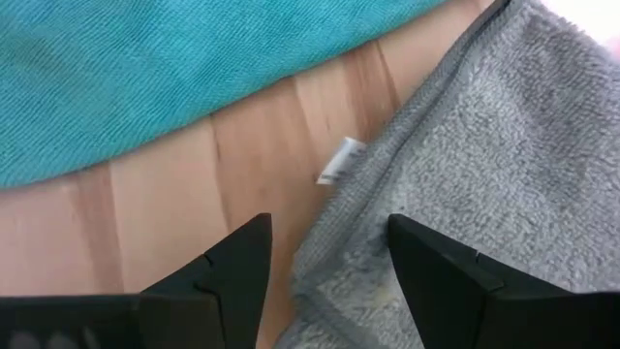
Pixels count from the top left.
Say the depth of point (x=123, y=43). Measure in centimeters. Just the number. 13.6
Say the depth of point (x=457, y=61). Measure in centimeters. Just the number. 12.3
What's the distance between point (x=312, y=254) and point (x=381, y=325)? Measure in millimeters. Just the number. 34
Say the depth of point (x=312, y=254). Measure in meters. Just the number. 0.109
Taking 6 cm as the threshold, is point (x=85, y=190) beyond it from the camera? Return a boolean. True
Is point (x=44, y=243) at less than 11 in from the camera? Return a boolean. True
